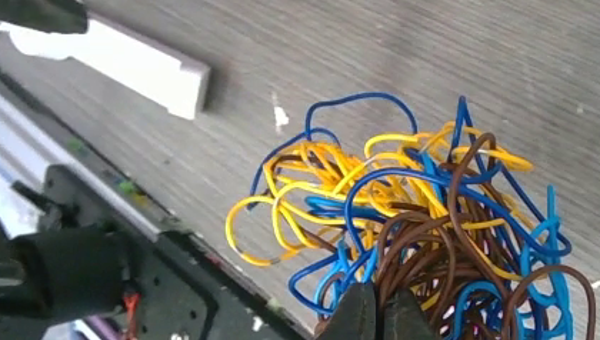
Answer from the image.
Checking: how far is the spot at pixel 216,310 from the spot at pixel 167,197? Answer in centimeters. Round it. Approx. 8 centimeters.
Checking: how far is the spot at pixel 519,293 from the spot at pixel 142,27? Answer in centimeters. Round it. Approx. 35 centimeters.
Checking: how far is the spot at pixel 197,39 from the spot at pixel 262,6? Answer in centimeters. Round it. Approx. 6 centimeters.
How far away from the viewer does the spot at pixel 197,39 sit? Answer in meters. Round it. Approx. 0.40 meters.
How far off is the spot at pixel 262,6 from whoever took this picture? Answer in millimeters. Approx. 357 millimeters.
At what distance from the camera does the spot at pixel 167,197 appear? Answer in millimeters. Approx. 428 millimeters.
